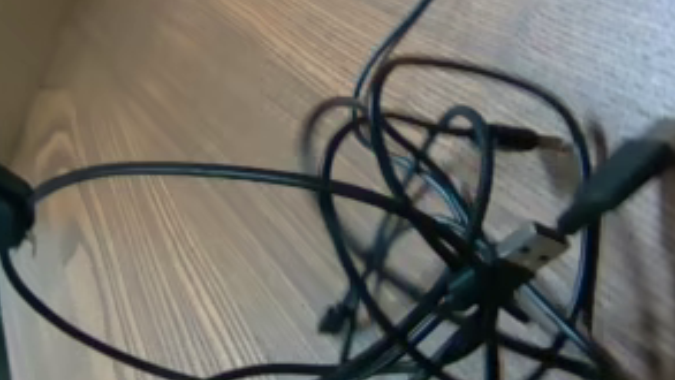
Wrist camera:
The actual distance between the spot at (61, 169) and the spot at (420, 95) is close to 19 in.
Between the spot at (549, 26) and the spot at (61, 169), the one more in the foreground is the spot at (549, 26).
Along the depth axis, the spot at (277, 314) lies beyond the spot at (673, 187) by 5 in.
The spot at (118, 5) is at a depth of 27 in.
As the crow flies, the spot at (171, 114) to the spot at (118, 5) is 9 in.
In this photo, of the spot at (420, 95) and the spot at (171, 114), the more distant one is the spot at (171, 114).
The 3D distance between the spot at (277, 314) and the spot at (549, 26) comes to 7 in.
